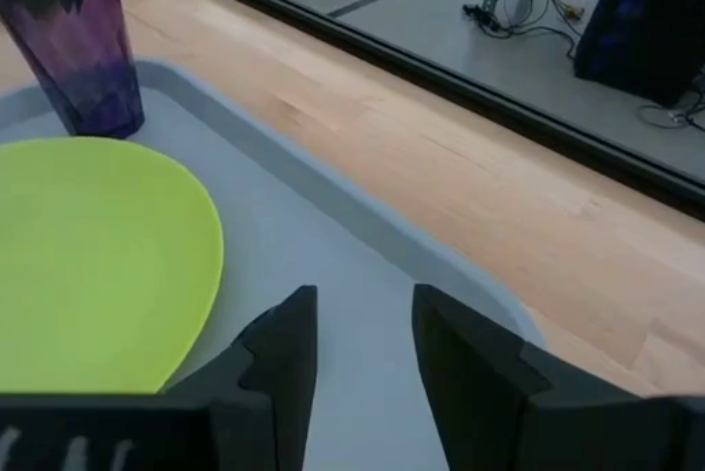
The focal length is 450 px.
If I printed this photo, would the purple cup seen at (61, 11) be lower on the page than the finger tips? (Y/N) N.
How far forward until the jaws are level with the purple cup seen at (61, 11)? 211 mm.
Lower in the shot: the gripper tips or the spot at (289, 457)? The spot at (289, 457).
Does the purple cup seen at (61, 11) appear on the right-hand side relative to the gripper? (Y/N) N.
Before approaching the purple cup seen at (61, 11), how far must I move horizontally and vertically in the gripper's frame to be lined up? 174 mm to the left, 85 mm up.
